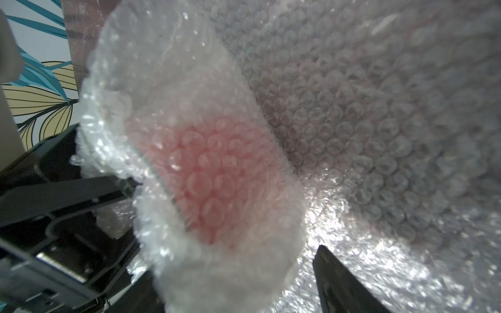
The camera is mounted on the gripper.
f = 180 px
1. remaining fingertip advance to the unpinned bubble wrap at pixel (373, 80)?
4.1 centimetres
2. what sideways move puts the gripper in line with the unpinned bubble wrap at pixel (373, 80)?
6.9 centimetres to the right
3. you need to point at the unpinned bubble wrap at pixel (373, 80) - up or down in your camera picture?
up
